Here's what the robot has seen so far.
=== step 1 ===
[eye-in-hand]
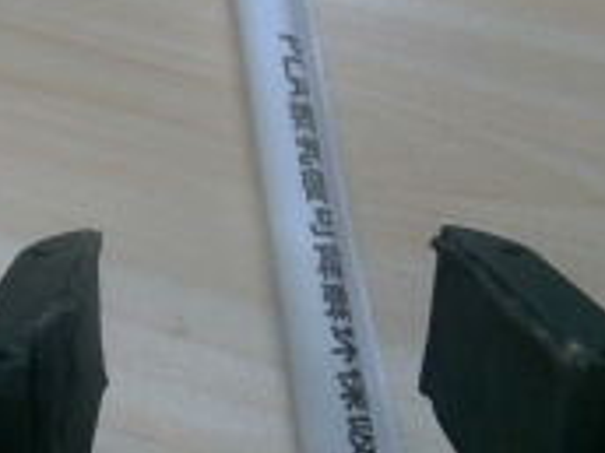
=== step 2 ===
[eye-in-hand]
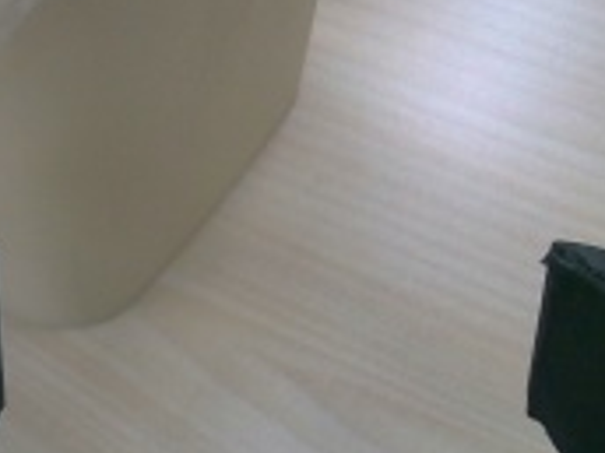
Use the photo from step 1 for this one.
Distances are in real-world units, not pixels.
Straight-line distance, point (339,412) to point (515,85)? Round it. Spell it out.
Three inches

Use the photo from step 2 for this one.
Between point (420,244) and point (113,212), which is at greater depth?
Point (420,244)

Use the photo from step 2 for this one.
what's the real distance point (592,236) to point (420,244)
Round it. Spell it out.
Two inches

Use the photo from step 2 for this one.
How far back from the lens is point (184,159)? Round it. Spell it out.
Eight inches

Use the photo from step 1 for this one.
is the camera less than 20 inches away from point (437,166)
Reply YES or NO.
YES

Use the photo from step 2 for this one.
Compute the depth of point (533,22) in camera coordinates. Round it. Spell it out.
Thirteen inches

